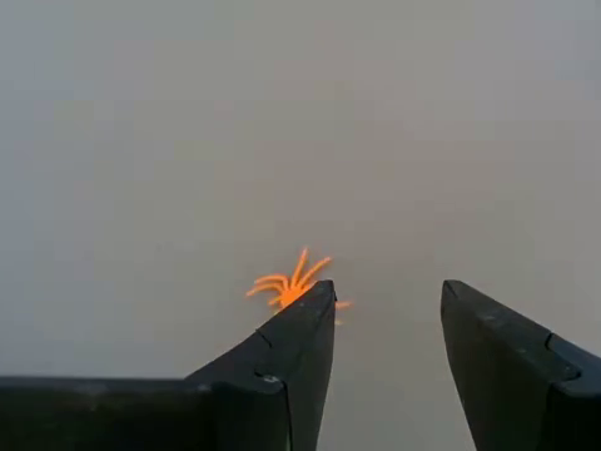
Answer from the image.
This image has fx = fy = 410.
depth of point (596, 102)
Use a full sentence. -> Point (596, 102) lies at roughly 15.5 cm from the camera.
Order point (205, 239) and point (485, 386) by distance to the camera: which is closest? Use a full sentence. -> Comparing point (205, 239) with point (485, 386), the nearer to the camera is point (485, 386).
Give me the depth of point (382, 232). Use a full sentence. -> The z-distance from the camera to point (382, 232) is 15.8 cm.
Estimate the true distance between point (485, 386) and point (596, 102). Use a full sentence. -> The distance of point (485, 386) from point (596, 102) is about 14.4 cm.
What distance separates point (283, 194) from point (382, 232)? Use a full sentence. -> The straight-line distance between point (283, 194) and point (382, 232) is 4.2 cm.
